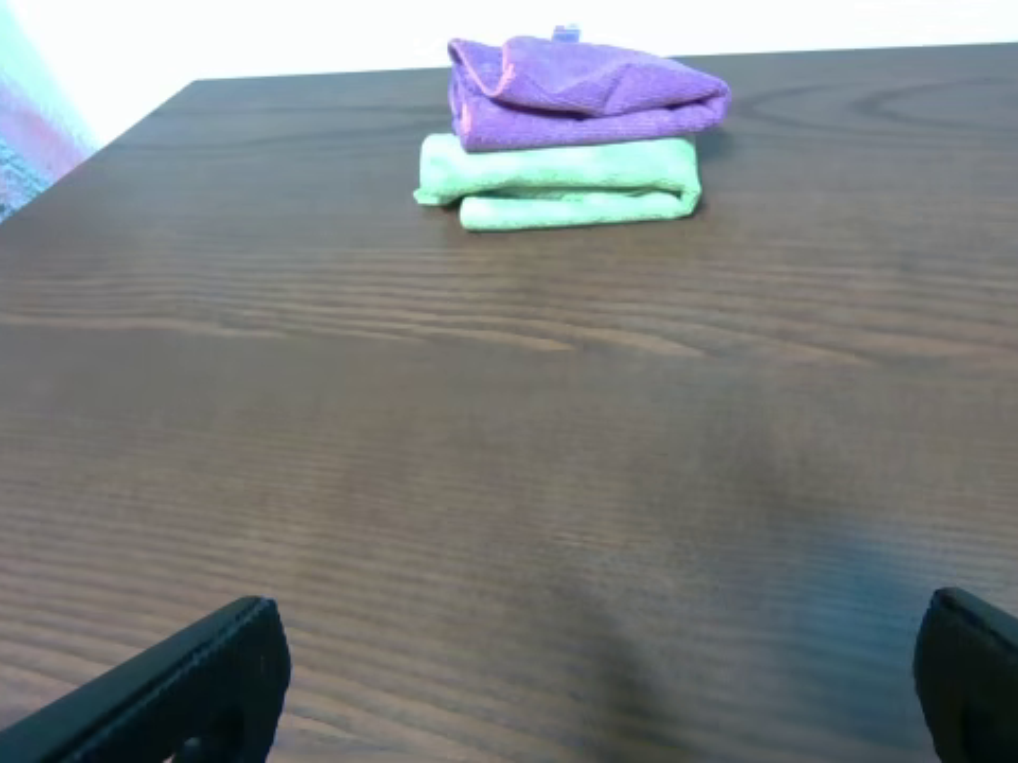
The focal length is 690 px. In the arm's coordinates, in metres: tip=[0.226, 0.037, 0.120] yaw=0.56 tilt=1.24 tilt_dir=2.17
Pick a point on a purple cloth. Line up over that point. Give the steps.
Purple cloth: at (543, 92)
Spot straight below the gripper: below the image
Offset right in the image ≈ -0.032 m
Offset up in the image ≈ 0.325 m
Image right, in the arm's axes = (cos(yaw), sin(yaw)) = (cos(0.56), sin(0.56)) = (0.847, 0.531)
Image up, in the arm's axes = (-sin(yaw), cos(yaw)) = (-0.531, 0.847)
Move = offset right × image right + offset up × image up = -0.032 × (0.847, 0.531) + 0.325 × (-0.531, 0.847) = (-0.200, 0.258) m
Goal = tip + move = (0.226, 0.037) + (-0.200, 0.258) = (0.026, 0.295) m
Length of the move = √((-0.200)² + 0.258²) = 0.326 m
Already lined up (within 0.02 m)? 0.326 ≥ 0.02, so no
